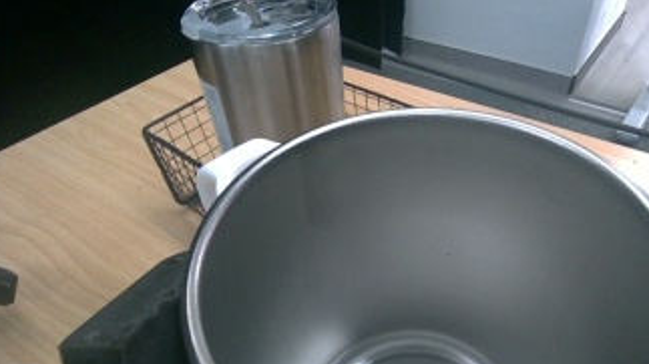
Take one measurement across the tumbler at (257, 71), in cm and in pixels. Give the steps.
Actual size ≈ 8.0 cm
Edges: (200, 75), (340, 67)
Apparent size = √((340 - 200)² + (75 - 67)²) = 140 px
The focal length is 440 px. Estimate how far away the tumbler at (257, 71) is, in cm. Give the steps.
Depth = focal length · actual size / apparent size = 440 · 8.0 / 140 = 25.1 cm
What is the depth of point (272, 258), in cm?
9.0
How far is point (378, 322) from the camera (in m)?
0.120
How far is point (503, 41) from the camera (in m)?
1.752
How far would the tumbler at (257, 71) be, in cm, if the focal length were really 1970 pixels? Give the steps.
Depth = focal length · actual size / apparent size = 1970 · 8.0 / 140 = 112.6 cm
